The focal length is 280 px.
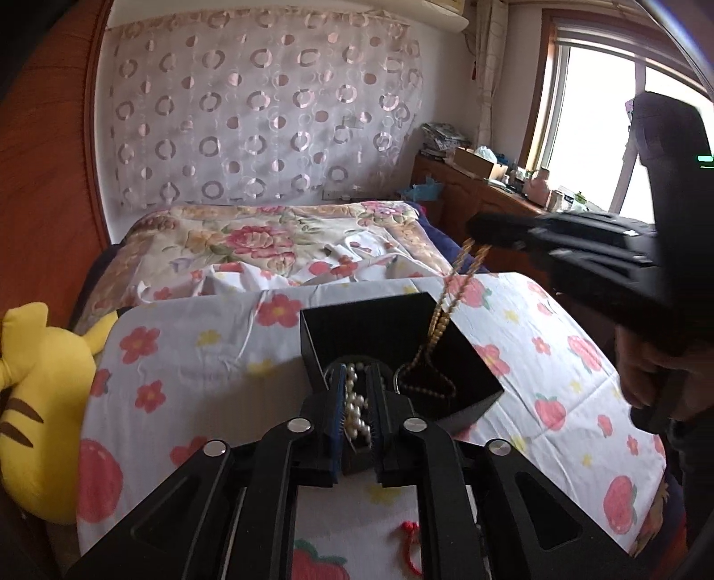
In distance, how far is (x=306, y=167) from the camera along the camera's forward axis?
70.70 inches

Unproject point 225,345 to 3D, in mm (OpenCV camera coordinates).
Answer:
(-131, 42, 251)

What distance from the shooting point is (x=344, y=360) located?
245mm

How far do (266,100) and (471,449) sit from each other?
6.537ft

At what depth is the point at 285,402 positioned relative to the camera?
21.6 cm

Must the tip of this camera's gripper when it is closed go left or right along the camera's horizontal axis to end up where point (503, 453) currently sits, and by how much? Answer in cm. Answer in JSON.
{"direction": "right", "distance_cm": 4.1}

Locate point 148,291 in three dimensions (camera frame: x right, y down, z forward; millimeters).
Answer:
(-530, -31, 552)

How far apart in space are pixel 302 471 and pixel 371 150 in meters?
2.138

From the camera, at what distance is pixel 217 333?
260mm

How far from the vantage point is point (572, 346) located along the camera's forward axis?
320 mm

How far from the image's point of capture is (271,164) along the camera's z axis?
1.686m

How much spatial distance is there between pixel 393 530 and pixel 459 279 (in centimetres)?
35.5

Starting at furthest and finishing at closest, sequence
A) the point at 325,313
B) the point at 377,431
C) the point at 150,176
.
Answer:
1. the point at 150,176
2. the point at 325,313
3. the point at 377,431

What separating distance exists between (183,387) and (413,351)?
9.11 inches

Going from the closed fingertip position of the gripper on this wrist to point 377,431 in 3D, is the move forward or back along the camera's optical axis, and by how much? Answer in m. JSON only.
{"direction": "back", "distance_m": 0.053}

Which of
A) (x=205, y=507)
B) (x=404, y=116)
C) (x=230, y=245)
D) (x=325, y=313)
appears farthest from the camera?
(x=404, y=116)

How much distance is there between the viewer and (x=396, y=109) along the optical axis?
1667 millimetres

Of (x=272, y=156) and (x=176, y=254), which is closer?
(x=176, y=254)

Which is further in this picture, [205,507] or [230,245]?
[230,245]

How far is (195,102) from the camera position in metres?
1.175

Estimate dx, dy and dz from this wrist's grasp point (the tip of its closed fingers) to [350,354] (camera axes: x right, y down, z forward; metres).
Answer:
(-0.006, 0.013, 0.129)

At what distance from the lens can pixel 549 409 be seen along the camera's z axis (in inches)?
9.14

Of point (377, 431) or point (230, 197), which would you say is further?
point (230, 197)

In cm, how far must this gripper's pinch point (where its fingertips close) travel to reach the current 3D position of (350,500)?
10.9

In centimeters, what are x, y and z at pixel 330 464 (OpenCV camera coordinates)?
(-0.7, 4.5, 6.7)

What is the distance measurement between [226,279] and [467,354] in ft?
1.891

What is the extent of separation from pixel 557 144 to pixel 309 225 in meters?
1.829
